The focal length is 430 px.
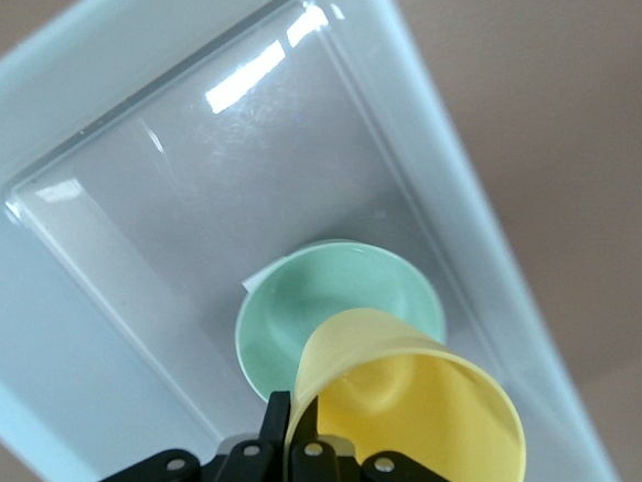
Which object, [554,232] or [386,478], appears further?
[554,232]

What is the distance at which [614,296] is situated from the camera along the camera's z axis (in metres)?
0.300

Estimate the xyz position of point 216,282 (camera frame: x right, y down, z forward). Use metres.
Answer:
(-0.071, 0.029, 0.291)

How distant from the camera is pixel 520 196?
0.901 feet

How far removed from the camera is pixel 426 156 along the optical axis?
10.52 inches

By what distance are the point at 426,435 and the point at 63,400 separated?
205 millimetres

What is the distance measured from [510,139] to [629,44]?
0.081m

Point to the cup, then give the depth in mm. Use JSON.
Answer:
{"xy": [405, 421], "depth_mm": 205}

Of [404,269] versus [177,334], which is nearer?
[404,269]

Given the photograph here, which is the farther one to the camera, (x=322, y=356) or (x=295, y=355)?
(x=295, y=355)

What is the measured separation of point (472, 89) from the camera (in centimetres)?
25.3

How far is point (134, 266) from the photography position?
285 millimetres

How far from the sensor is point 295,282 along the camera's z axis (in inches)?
11.33

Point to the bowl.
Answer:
(329, 310)

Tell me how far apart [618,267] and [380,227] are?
0.169m

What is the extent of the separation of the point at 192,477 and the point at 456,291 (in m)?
0.231

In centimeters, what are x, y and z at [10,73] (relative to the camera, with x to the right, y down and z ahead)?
(-17.6, -9.5, 24.4)

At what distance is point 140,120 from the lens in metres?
0.255

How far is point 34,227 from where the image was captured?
0.274 m
